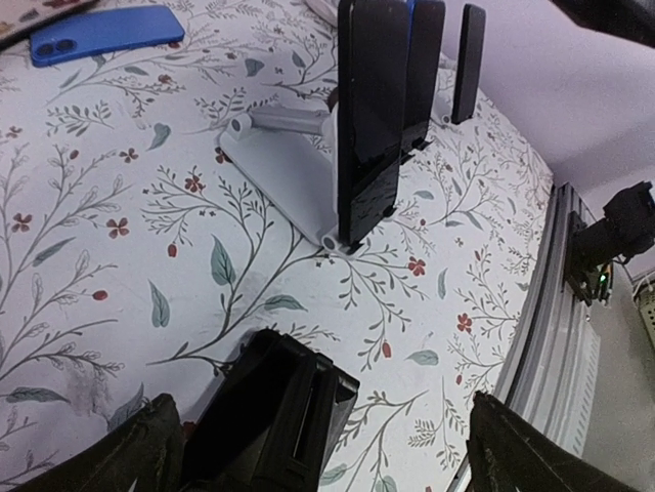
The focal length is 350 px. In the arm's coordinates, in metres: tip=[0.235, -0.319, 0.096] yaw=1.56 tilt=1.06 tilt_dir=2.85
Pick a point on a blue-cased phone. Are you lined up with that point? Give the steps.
Blue-cased phone: pixel (87, 35)
Going straight down, the gripper lands at: (277, 421)
Gap right in the image ≈ -0.192 m
Gap up in the image ≈ 0.266 m
Image right, in the arm's axes = (cos(yaw), sin(yaw)) = (cos(1.56), sin(1.56)) = (0.011, 1.000)
Image up, in the arm's axes = (-sin(yaw), cos(yaw)) = (-1.000, 0.011)
Move = gap right · image right + gap up · image up = -0.192 · (0.011, 1.000) + 0.266 · (-1.000, 0.011) = (-0.268, -0.189) m
Target = tip + move = (0.235, -0.319) + (-0.268, -0.189) = (-0.033, -0.508) m
Distance to move = √((-0.268)² + (-0.189)²) = 0.328 m
Lined up (within 0.02 m)? 0.328 ≥ 0.02, so no
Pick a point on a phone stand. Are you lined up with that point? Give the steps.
Phone stand: pixel (264, 142)
Going straight down, the gripper lands at: (277, 421)
Gap right in the image ≈ -0.010 m
Gap up in the image ≈ 0.185 m
Image right, in the arm's axes = (cos(yaw), sin(yaw)) = (cos(1.56), sin(1.56)) = (0.011, 1.000)
Image up, in the arm's axes = (-sin(yaw), cos(yaw)) = (-1.000, 0.011)
Move = gap right · image right + gap up · image up = -0.010 · (0.011, 1.000) + 0.185 · (-1.000, 0.011) = (-0.185, -0.008) m
Target = tip + move = (0.235, -0.319) + (-0.185, -0.008) = (0.050, -0.327) m
Distance to move = √((-0.185)² + (-0.008)²) = 0.185 m
Lined up (within 0.02 m)? 0.185 ≥ 0.02, so no
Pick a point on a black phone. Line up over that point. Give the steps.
Black phone: pixel (472, 38)
Going straight down, the gripper lands at: (277, 421)
Gap right in the image ≈ 0.174 m
Gap up in the image ≈ 0.362 m
Image right, in the arm's axes = (cos(yaw), sin(yaw)) = (cos(1.56), sin(1.56)) = (0.011, 1.000)
Image up, in the arm's axes = (-sin(yaw), cos(yaw)) = (-1.000, 0.011)
Move = gap right · image right + gap up · image up = 0.174 · (0.011, 1.000) + 0.362 · (-1.000, 0.011) = (-0.360, 0.178) m
Target = tip + move = (0.235, -0.319) + (-0.360, 0.178) = (-0.125, -0.141) m
Distance to move = √((-0.360)² + 0.178²) = 0.402 m
Lined up before moving (within 0.02 m)? 0.402 ≥ 0.02, so no
